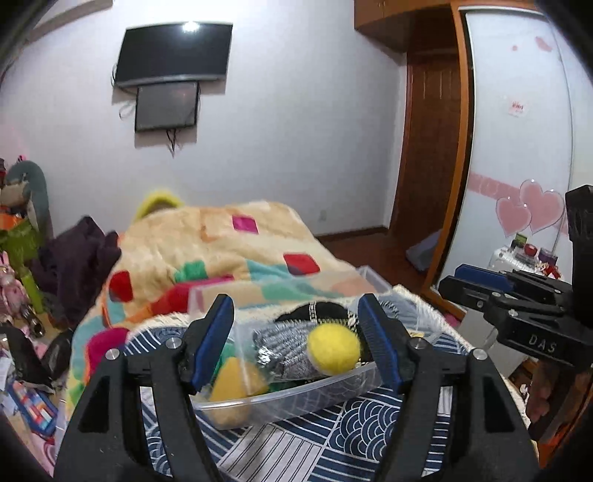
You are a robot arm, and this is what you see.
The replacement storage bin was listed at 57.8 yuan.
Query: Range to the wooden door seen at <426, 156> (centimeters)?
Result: 174.3
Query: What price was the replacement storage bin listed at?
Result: The replacement storage bin was listed at 57.8 yuan.
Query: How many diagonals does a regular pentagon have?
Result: Five
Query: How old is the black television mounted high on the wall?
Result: Can't tell from the photo
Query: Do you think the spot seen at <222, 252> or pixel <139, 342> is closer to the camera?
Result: pixel <139, 342>
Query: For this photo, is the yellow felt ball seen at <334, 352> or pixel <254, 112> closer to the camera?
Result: yellow felt ball seen at <334, 352>
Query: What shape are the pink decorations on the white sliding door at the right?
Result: Hearts
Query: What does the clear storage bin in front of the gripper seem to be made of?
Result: Transparent plastic
